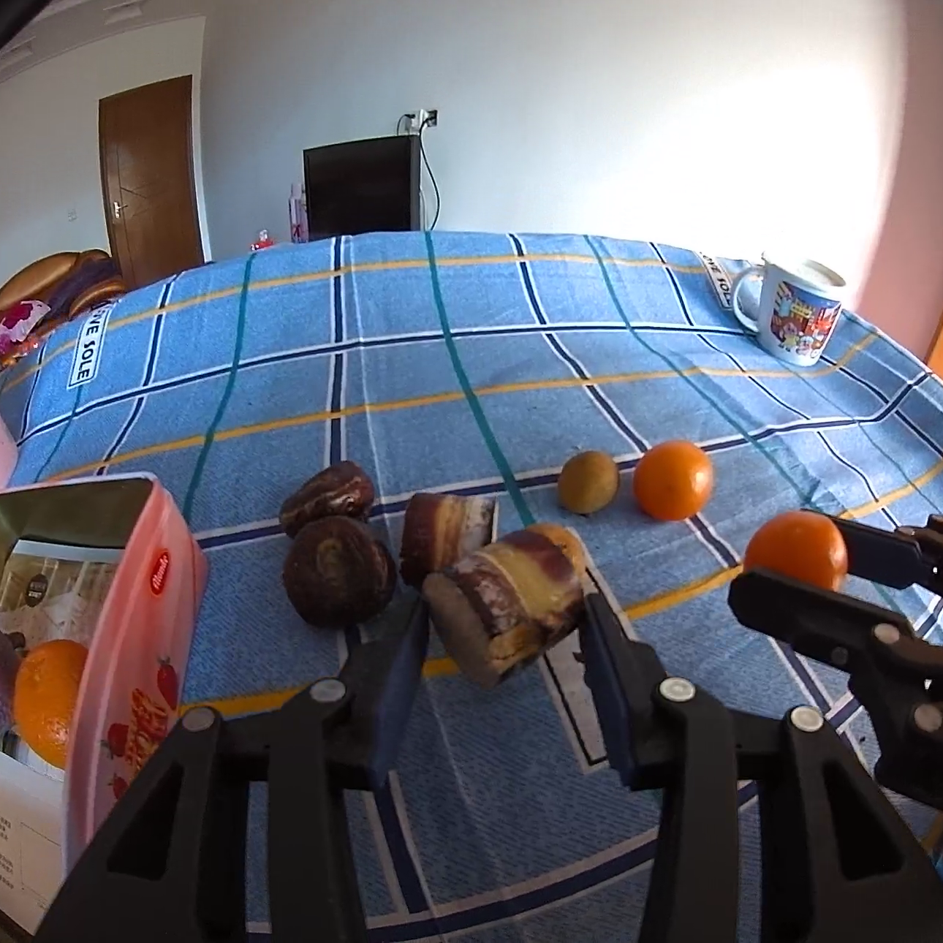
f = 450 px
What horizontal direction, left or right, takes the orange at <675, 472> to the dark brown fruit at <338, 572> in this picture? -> left
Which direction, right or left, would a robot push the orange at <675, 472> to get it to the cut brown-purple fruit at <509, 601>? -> left
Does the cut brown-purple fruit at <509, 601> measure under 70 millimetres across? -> yep
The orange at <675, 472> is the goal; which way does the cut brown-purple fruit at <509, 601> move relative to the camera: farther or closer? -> farther
